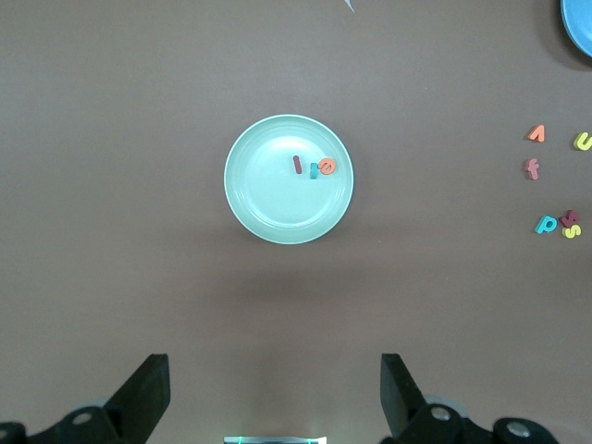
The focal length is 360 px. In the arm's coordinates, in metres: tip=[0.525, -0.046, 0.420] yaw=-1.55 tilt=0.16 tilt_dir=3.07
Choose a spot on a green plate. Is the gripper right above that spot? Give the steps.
Green plate: at (287, 207)
Where the gripper would land: (296, 200)
Gap right in the image ≈ -0.014 m
Gap up in the image ≈ -0.012 m
Image right, in the arm's axes = (cos(yaw), sin(yaw)) = (cos(-1.55), sin(-1.55)) = (0.021, -1.000)
Image up, in the arm's axes = (-sin(yaw), cos(yaw)) = (1.000, 0.021)
Move = gap right × image right + gap up × image up = -0.014 × (0.021, -1.000) + (-0.012) × (1.000, 0.021) = (-0.012, 0.014) m
Target = tip + move = (0.525, -0.046) + (-0.012, 0.014) = (0.513, -0.032) m
Distance to move = √((-0.012)² + 0.014²) = 0.018 m
Lined up (within 0.02 m)? 0.018 < 0.02, so yes
